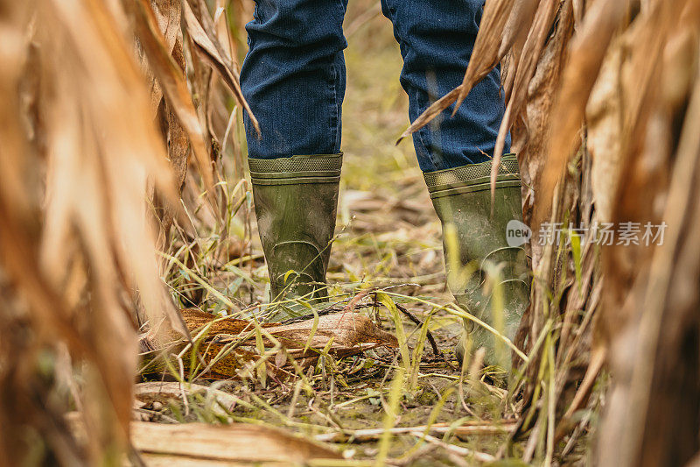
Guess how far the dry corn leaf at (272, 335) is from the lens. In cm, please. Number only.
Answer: 157.6
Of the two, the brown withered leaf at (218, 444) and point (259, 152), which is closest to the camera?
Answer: brown withered leaf at (218, 444)
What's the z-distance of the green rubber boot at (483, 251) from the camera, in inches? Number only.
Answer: 64.9
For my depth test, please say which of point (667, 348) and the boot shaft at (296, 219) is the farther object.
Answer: boot shaft at (296, 219)
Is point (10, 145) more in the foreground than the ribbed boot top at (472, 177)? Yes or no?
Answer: Yes.
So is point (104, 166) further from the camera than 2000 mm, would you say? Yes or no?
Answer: No.
